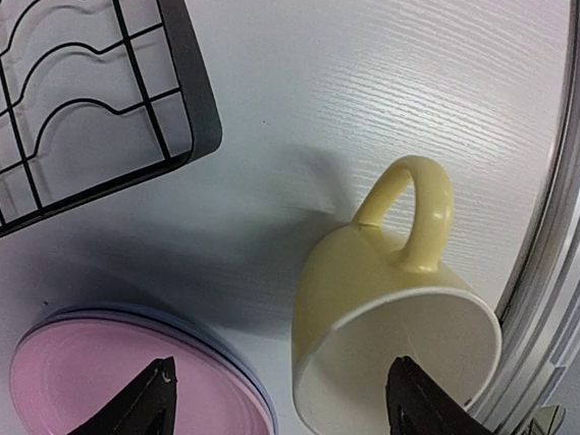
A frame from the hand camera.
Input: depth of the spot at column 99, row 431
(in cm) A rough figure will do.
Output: 6 centimetres or so.
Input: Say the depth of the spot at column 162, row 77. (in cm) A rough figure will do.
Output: The spot at column 162, row 77 sits about 17 centimetres away.
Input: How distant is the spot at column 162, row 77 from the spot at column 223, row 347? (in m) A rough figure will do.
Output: 0.17 metres or so.
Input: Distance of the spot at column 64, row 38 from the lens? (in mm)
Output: Its depth is about 158 millimetres.
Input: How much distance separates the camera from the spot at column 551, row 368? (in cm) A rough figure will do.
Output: 23 centimetres.
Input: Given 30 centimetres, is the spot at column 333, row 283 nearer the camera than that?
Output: Yes.
